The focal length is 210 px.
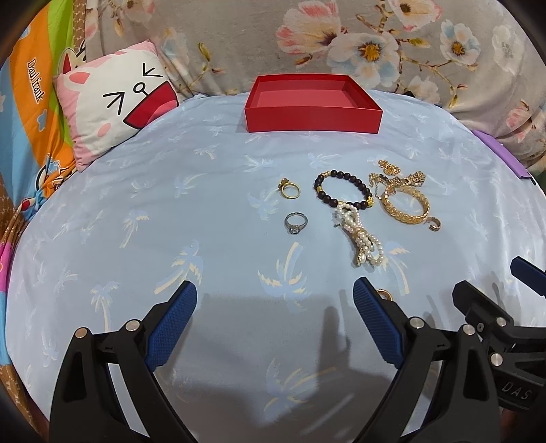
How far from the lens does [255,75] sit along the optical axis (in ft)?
1.704

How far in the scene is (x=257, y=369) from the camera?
0.347 ft

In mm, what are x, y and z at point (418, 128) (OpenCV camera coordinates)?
(317, -203, 345)

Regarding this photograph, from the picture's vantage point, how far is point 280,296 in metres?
0.141

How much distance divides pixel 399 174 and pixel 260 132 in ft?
0.763

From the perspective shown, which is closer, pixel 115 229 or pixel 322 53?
pixel 115 229

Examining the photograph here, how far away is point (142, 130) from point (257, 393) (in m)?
0.590

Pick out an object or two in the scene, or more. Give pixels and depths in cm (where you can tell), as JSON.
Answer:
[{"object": "silver ring", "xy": [295, 223]}, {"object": "pearl strand", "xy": [362, 239]}, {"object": "empty red box", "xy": [312, 102]}, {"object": "dark bead bracelet", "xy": [343, 191]}, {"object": "gold ring", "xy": [290, 190]}, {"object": "pink cat-face pillow", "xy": [116, 102], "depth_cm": 35.2}]

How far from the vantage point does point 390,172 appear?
23.8 centimetres

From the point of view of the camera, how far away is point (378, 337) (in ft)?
0.245

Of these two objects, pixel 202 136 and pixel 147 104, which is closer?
pixel 202 136

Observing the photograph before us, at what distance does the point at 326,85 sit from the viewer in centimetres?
45.7

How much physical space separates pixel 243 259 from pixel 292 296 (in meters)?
0.050

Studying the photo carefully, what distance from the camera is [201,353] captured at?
0.370 ft

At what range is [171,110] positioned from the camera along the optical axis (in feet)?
1.575

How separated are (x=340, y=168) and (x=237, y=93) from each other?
19.91 inches

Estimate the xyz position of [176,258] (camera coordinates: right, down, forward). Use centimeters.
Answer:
(-8.4, 3.3, 16.7)

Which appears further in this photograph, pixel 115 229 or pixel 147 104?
pixel 147 104
